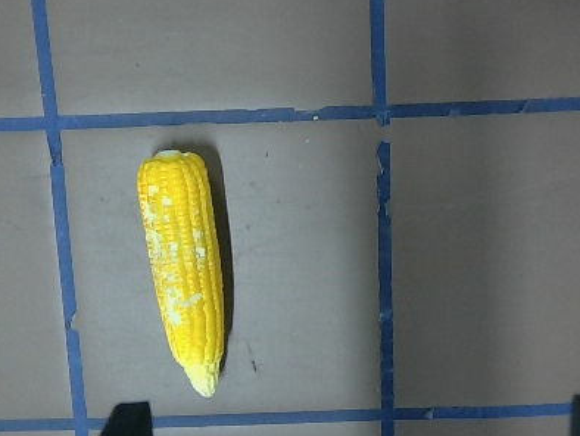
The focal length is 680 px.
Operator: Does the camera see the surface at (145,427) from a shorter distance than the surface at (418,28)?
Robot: Yes
